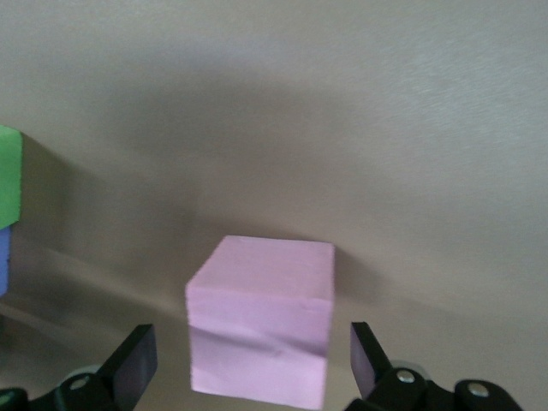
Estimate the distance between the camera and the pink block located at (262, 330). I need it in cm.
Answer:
13.5 centimetres
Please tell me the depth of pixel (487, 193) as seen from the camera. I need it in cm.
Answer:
16.8 centimetres
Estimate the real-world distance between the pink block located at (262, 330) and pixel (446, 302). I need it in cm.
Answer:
11.8 centimetres
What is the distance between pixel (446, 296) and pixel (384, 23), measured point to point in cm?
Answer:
14.9 centimetres
